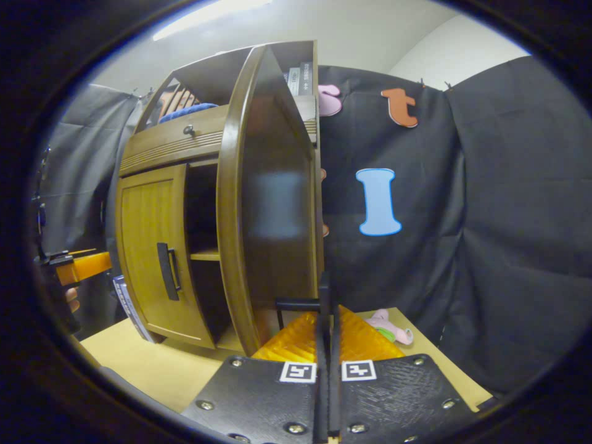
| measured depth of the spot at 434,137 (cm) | 50.9 |
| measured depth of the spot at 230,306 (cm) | 10.8 |
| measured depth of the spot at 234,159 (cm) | 10.5 |
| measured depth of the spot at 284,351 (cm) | 8.0 |
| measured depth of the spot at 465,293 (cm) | 45.9 |
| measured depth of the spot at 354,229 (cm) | 55.5 |
